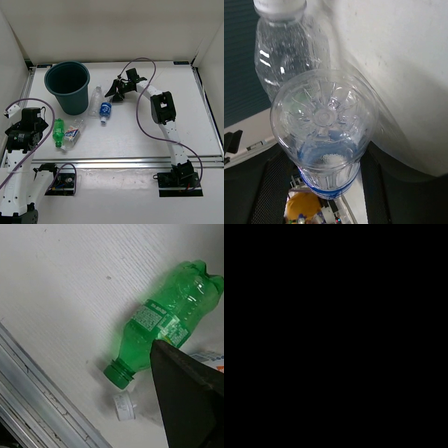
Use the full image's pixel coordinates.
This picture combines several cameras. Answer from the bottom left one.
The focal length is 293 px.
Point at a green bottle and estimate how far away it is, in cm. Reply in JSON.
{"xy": [167, 321], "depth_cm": 29.7}
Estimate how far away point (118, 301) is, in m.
0.353
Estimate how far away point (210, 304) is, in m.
0.310
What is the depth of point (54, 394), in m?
0.358
